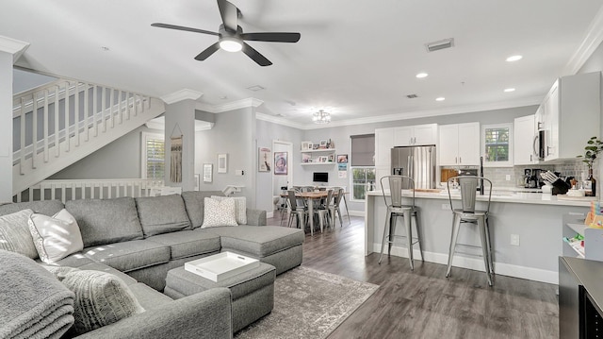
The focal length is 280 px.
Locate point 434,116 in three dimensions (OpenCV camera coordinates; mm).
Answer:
(3133, -1240, 6605)

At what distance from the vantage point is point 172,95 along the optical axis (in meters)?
5.41

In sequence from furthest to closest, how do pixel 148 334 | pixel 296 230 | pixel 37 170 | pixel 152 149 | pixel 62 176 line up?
pixel 152 149, pixel 62 176, pixel 37 170, pixel 296 230, pixel 148 334

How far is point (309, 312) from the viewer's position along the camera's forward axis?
240 cm

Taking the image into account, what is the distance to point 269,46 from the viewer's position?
3363 mm

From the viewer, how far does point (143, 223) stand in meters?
3.16

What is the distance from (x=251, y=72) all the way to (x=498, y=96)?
15.5 feet

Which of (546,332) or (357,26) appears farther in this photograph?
(357,26)

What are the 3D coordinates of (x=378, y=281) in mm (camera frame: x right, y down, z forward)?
(841, 1228, 3078)

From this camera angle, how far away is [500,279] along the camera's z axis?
3174 millimetres

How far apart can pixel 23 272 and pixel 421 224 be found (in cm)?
397

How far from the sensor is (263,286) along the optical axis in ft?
7.45

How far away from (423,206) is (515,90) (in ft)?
10.0

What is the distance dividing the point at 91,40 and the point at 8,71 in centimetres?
110

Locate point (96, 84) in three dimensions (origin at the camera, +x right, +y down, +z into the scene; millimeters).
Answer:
(-3554, -1471, 4875)

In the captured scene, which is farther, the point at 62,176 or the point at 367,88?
the point at 62,176

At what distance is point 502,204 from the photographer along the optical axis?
3.38 m

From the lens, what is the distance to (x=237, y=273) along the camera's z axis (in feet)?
7.04

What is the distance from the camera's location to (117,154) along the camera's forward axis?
6.76 m

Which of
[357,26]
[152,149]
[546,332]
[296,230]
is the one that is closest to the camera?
[546,332]

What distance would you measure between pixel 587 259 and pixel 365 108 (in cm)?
524

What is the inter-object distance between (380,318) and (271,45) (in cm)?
305

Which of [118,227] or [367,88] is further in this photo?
[367,88]
